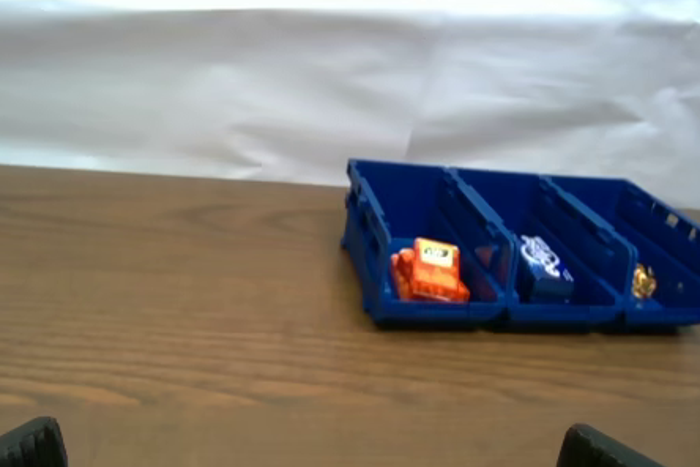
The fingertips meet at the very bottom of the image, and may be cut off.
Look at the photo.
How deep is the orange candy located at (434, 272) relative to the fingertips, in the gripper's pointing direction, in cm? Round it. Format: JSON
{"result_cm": 29}
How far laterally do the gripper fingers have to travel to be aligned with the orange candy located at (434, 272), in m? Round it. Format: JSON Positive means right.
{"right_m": 0.08}
